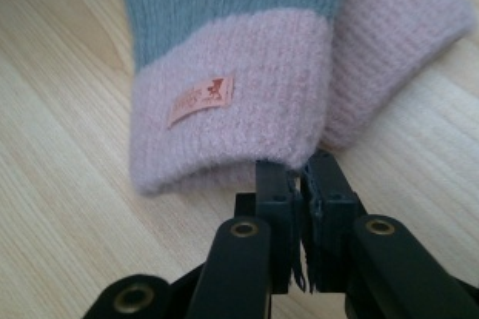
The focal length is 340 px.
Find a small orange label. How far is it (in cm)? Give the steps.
Location: (208, 94)
Edge pixels: (171, 109), (232, 86)
Apparent size = √((232 - 171)² + (109 - 86)²) = 65 px
True size ≈ 2.2 cm
Distance = focal length · true size / apparent size = 340 · 2.2 / 65 = 11.5 cm
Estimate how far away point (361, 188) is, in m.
0.134
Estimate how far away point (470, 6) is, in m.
0.133
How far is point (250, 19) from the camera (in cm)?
12.0
